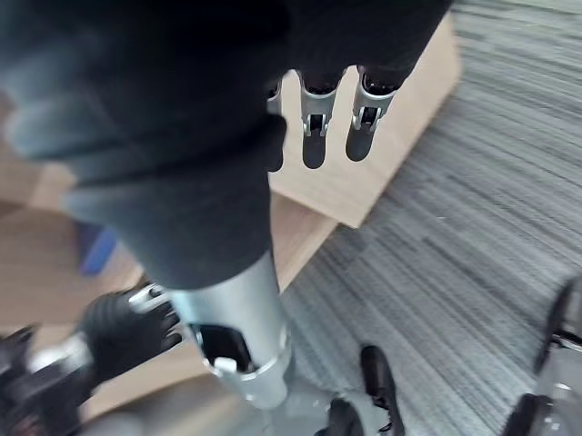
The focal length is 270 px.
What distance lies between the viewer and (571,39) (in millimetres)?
561

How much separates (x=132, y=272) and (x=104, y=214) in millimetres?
562

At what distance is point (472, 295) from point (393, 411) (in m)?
0.294

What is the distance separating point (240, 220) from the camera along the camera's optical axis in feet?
0.188

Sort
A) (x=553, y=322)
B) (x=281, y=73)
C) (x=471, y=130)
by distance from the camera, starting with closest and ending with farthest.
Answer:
(x=281, y=73) → (x=553, y=322) → (x=471, y=130)

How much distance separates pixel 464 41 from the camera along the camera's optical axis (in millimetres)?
709

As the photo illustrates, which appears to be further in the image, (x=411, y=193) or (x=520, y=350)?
(x=411, y=193)

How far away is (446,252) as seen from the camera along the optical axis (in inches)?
24.06

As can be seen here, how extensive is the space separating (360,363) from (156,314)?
58.8 centimetres

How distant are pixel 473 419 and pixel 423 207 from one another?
1.438ft

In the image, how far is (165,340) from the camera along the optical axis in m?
0.241

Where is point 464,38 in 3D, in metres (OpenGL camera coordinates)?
(0.474, 0.496, -0.711)

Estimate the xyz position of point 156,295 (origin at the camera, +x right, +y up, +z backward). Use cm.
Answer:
(-9.3, -5.0, -20.4)

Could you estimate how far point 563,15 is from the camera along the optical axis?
57.8 centimetres

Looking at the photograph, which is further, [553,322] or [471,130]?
[471,130]

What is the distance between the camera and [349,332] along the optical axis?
69.8 centimetres

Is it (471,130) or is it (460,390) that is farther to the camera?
(471,130)

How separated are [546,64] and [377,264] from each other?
56.9cm

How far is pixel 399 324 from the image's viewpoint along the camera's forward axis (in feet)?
2.072

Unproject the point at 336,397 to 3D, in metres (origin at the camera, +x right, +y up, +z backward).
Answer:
(0.077, -0.242, -0.393)

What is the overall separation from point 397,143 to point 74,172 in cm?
74.1

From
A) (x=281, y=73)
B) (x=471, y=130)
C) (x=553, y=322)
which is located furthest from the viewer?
(x=471, y=130)

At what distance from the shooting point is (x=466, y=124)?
65.3cm
